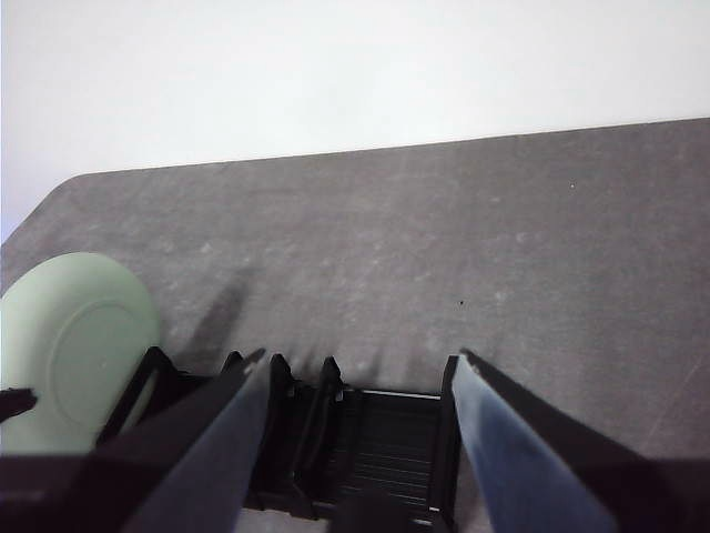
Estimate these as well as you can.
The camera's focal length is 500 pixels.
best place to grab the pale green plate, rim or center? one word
Rim
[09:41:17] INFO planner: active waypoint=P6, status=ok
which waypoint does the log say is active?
The active waypoint is P6.
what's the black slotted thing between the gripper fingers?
a dish rack
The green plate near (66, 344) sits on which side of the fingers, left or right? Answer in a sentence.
To line up with the green plate near (66, 344), the gripper must shift left.
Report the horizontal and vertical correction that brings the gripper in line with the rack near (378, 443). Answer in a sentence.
To center the rack near (378, 443) on the tool axis, the gripper moves 0.5in right and 9.2in down.
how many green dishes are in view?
just one
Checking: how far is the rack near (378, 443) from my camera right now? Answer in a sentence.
The distance from the camera to the rack near (378, 443) comes out to 17.3in.
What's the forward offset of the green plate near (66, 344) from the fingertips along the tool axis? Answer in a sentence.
In the gripper's forward direction, the gap from the tips to the green plate near (66, 344) measures 8.7in.
